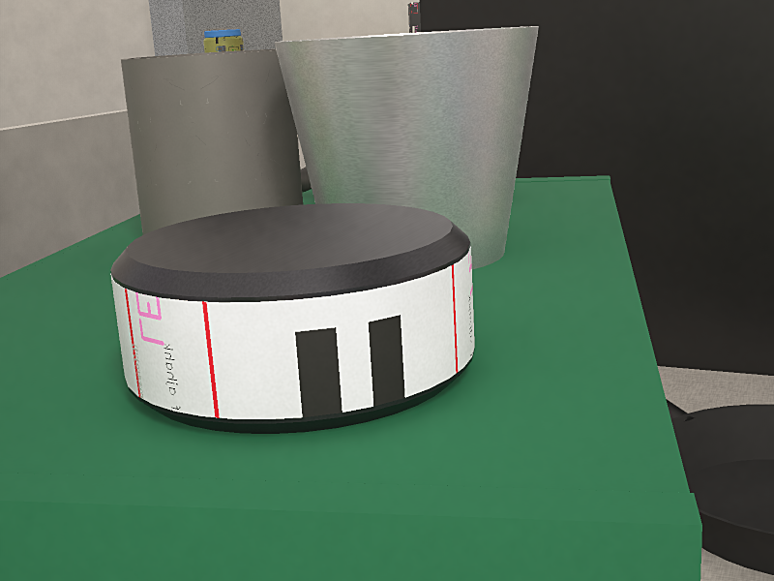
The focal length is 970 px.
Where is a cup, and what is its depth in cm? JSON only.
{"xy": [416, 122], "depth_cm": 30.2}
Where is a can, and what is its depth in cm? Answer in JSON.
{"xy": [295, 316], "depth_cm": 19.2}
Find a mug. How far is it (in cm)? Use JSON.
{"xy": [211, 136], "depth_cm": 35.9}
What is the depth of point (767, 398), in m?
0.992
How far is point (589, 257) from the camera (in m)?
0.337
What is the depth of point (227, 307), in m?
0.193
